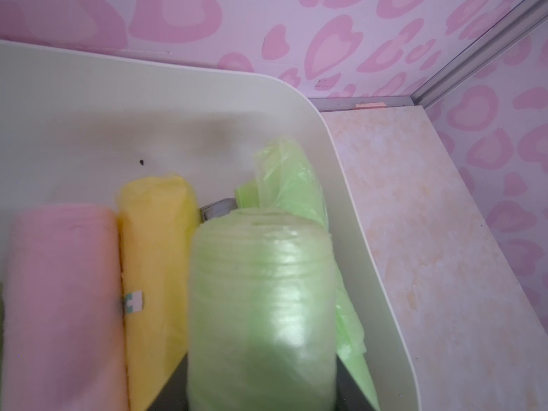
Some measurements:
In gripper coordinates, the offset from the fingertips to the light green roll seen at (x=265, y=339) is 0.1 centimeters to the right, 3.6 centimeters up and 2.5 centimeters back.
